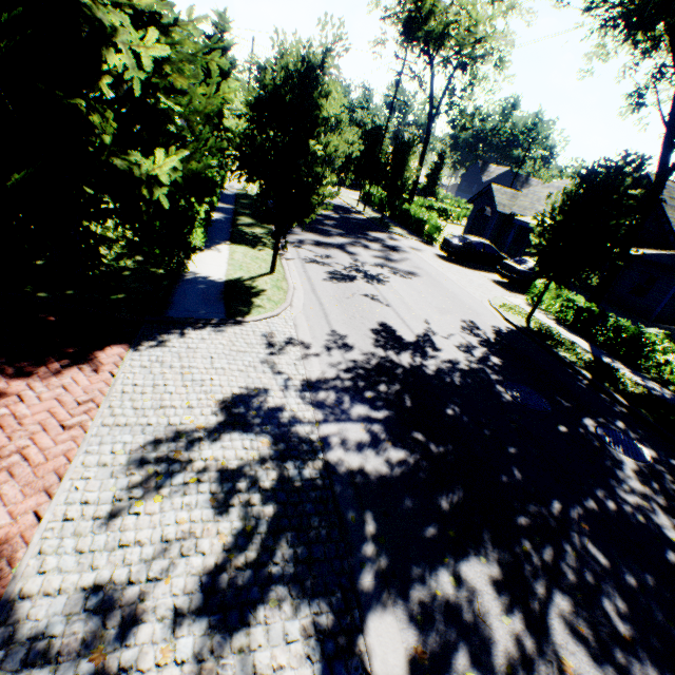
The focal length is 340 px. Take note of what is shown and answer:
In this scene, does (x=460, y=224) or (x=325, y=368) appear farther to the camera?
(x=460, y=224)

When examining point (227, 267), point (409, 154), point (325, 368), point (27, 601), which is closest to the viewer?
point (27, 601)

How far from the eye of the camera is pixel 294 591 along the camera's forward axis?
11.6ft

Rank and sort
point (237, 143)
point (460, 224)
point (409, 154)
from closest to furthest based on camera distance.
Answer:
point (237, 143) < point (409, 154) < point (460, 224)

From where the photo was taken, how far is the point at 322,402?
6.36 metres

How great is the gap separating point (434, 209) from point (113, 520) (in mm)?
46479

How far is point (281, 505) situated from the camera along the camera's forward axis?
4328 mm

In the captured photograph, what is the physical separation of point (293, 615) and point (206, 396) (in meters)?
3.45

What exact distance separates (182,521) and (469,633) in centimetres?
339

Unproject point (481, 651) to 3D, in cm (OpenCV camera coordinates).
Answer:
(150, 328, 353)

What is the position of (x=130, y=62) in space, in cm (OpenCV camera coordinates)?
(-306, -405, 498)

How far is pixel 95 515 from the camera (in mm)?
3746

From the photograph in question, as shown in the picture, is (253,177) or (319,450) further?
(253,177)

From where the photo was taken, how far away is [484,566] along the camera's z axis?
14.3ft

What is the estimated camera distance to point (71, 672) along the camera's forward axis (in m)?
2.70

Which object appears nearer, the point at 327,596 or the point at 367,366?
the point at 327,596

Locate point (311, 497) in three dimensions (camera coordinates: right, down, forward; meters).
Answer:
(-0.35, 2.16, 4.56)

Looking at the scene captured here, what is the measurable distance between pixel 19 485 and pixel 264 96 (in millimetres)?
8670

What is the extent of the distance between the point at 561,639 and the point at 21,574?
223 inches

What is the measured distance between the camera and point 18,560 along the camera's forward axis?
3.26m

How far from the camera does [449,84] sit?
33.6 m

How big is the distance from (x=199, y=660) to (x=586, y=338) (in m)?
16.4

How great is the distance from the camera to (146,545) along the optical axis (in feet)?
11.8
